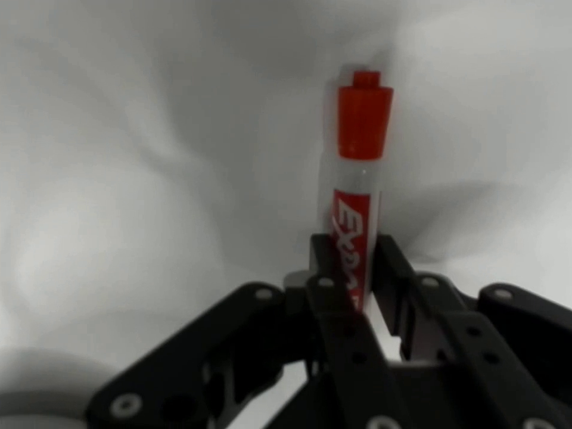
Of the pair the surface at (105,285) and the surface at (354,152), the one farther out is the surface at (105,285).
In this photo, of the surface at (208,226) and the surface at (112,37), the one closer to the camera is the surface at (112,37).
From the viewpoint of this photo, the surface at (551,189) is 17.2 centimetres away.
